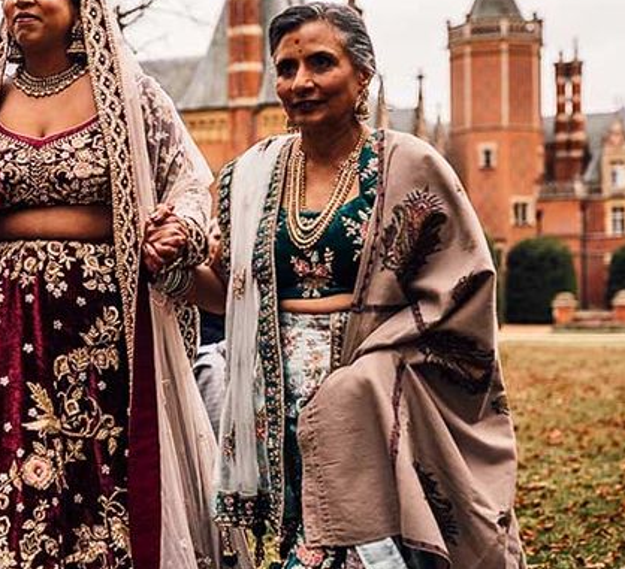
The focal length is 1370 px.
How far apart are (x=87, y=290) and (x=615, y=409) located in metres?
14.6

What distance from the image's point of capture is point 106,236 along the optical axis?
13.6ft

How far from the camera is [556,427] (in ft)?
51.8

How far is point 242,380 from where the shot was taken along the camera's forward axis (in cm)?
386

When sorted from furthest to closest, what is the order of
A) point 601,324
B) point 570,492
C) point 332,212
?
point 601,324 > point 570,492 > point 332,212

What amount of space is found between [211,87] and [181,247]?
61.6 meters

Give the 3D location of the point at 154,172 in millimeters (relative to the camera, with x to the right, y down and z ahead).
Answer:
(-498, -354, 4326)

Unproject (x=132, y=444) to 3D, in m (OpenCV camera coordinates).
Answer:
(-0.53, 0.47, 3.99)

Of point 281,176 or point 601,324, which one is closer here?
point 281,176

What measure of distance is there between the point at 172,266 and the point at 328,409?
2.35 feet

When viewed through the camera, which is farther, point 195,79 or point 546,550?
point 195,79

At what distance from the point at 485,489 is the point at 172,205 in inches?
50.0

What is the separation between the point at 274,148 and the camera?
13.3 ft

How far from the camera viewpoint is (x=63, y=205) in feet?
13.5

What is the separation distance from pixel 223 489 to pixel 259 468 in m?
0.14

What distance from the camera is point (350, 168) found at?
392 centimetres

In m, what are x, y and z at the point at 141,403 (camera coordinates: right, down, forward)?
(-0.51, 0.35, 4.02)

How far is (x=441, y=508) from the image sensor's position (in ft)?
12.1

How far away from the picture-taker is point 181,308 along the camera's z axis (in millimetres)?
4304

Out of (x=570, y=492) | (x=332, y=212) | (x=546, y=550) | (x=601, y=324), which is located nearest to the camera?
(x=332, y=212)

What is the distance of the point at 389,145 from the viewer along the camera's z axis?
392 cm

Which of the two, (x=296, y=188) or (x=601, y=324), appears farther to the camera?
(x=601, y=324)

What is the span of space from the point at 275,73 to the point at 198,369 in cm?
296
